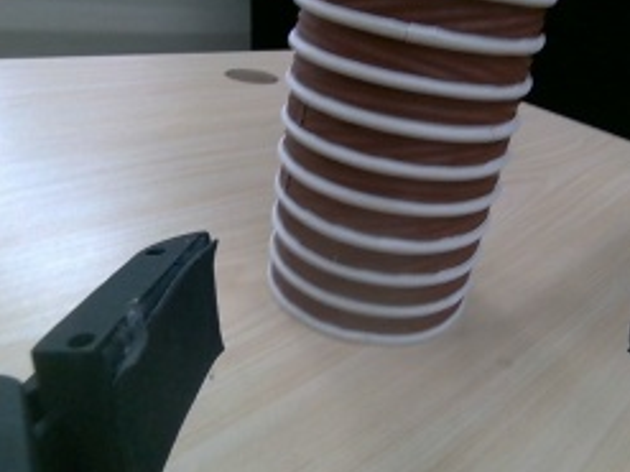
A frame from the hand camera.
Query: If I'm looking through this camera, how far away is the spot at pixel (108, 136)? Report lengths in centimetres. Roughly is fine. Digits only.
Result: 36
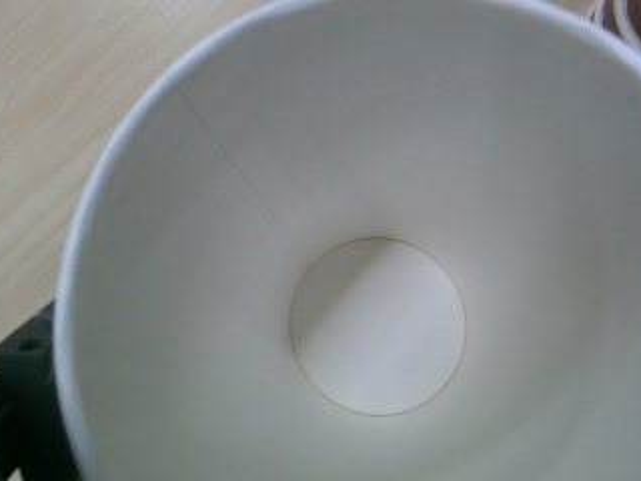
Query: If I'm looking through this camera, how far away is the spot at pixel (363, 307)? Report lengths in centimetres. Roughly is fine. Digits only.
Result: 15
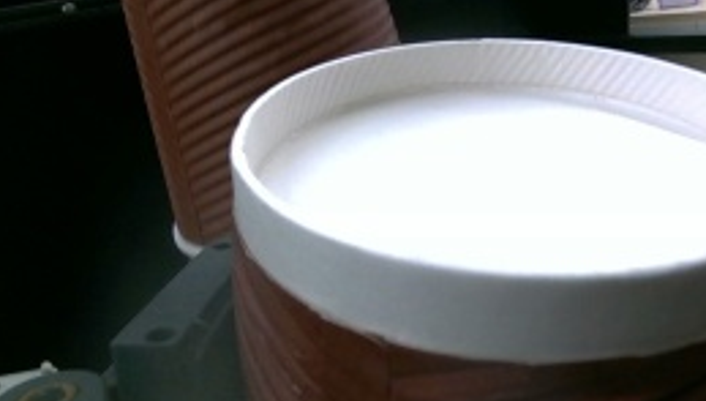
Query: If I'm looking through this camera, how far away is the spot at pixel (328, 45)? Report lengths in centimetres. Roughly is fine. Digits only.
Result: 16
